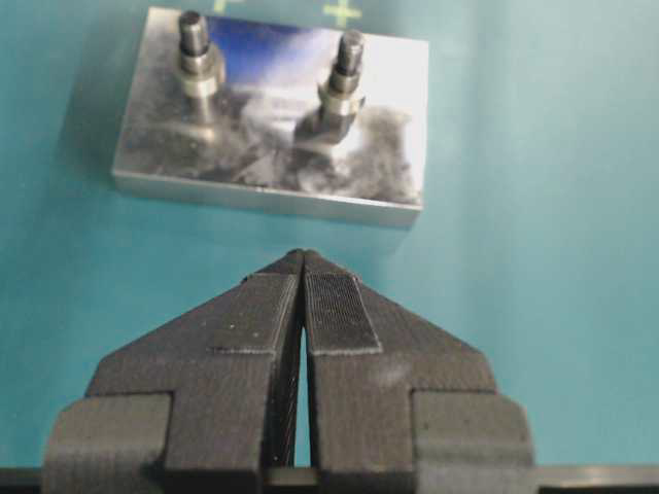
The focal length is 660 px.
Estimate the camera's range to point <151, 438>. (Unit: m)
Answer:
0.074 m
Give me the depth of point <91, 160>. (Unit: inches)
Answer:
13.1 in
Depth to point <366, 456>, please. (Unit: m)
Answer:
0.073 m
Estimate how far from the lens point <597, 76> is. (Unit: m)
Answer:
0.374 m
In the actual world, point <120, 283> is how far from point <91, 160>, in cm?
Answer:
6.9 cm
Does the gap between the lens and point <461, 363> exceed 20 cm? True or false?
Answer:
false
